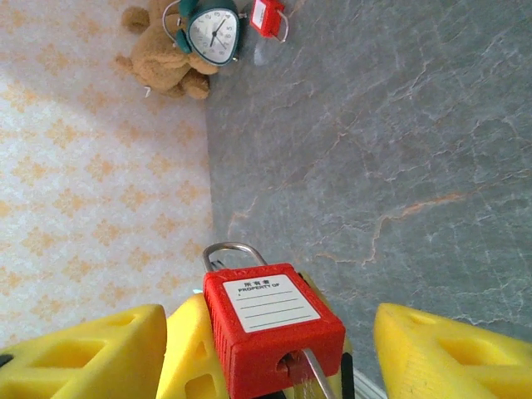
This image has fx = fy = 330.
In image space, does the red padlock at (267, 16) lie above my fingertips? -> yes
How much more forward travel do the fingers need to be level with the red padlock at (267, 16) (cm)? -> 37.3
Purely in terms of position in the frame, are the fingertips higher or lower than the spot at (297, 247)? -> lower
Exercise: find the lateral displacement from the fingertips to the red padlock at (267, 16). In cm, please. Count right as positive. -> -0.3
